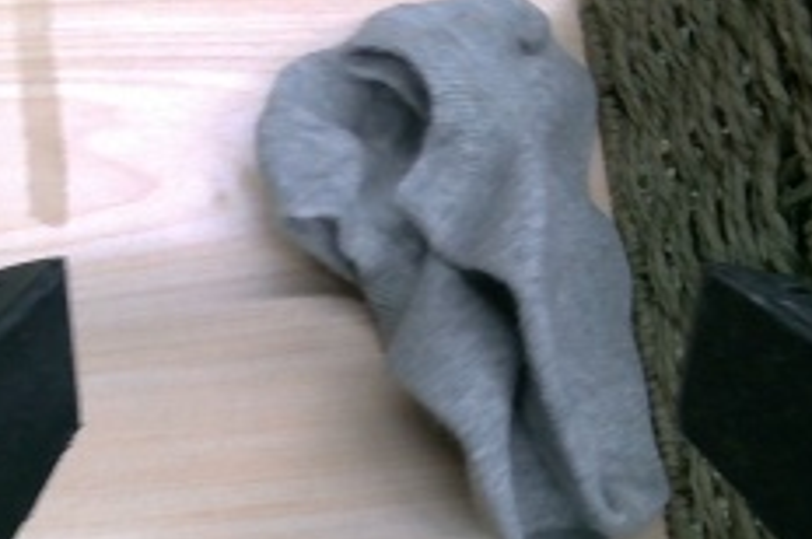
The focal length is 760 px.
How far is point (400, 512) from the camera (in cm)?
19.3
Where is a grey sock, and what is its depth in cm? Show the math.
Pixel: (425, 134)
Endpoints: (357, 37), (667, 491)
Apparent size = √((667 - 357)² + (491 - 37)²) = 550 px
Real size ≈ 14.1 cm
Distance = focal length · real size / apparent size = 760 · 14.1 / 550 = 19.5 cm
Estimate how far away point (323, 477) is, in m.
0.19
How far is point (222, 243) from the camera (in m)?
0.20
